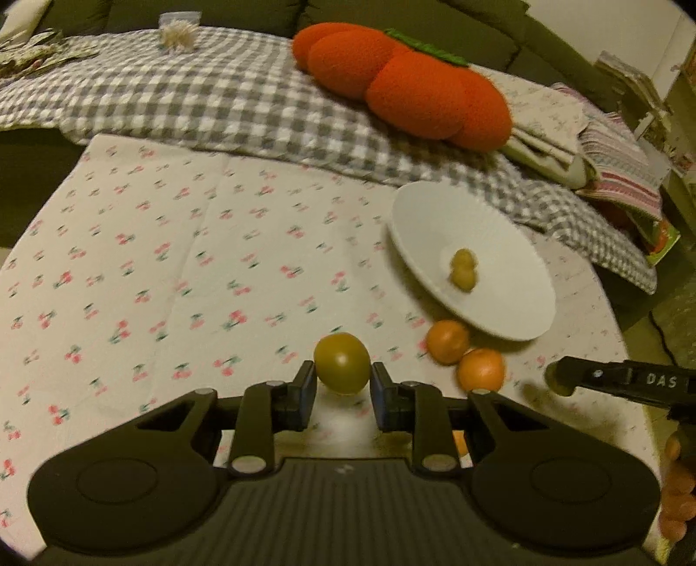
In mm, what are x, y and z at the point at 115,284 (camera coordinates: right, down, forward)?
(-177, -7, 207)

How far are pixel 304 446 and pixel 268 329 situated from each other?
0.288 ft

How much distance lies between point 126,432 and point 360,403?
0.175 m

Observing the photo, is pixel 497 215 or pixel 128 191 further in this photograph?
pixel 497 215

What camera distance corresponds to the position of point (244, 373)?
20.7 cm

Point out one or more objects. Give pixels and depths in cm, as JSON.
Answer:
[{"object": "orange pumpkin-shaped cushion", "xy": [405, 83], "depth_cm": 31.9}, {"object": "cherry-print tablecloth", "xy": [174, 261], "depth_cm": 23.8}, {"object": "white ribbed plate", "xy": [513, 270], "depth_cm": 35.0}, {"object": "yellow-green tomato", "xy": [342, 362], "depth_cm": 14.8}, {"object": "checked blanket", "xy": [174, 100], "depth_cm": 29.7}]

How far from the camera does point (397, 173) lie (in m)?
0.382

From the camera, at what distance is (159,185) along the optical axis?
0.923 ft

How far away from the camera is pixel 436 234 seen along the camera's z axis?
347mm

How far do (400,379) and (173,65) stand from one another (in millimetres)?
475

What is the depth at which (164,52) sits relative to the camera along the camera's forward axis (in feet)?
1.184

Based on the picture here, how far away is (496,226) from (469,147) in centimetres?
12.8

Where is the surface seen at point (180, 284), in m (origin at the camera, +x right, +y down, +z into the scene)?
(-0.126, -0.007, 0.228)

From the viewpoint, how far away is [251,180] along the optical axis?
1.071 ft

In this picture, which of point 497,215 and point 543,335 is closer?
point 543,335

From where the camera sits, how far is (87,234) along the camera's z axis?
220mm

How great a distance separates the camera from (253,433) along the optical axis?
7.3 cm

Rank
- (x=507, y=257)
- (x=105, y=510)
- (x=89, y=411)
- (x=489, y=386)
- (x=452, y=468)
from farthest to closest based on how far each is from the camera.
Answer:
(x=507, y=257), (x=489, y=386), (x=89, y=411), (x=452, y=468), (x=105, y=510)
